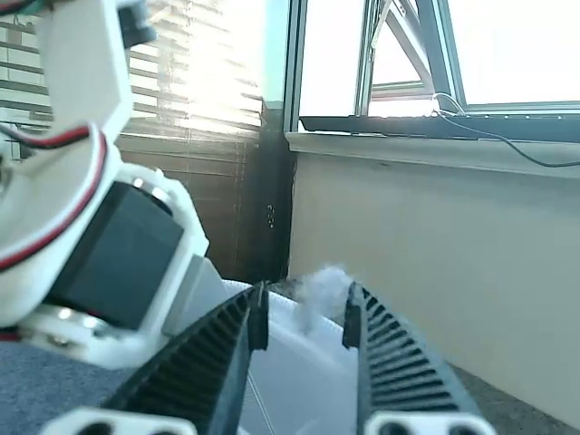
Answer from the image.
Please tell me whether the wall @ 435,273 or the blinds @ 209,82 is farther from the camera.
the blinds
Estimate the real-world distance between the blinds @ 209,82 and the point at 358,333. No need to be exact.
approx. 58 cm
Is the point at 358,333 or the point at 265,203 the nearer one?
the point at 358,333
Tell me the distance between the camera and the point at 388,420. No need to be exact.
approx. 8 cm
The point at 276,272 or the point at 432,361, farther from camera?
the point at 276,272
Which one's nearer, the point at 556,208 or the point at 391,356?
the point at 391,356
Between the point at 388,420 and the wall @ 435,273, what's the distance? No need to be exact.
approx. 47 cm
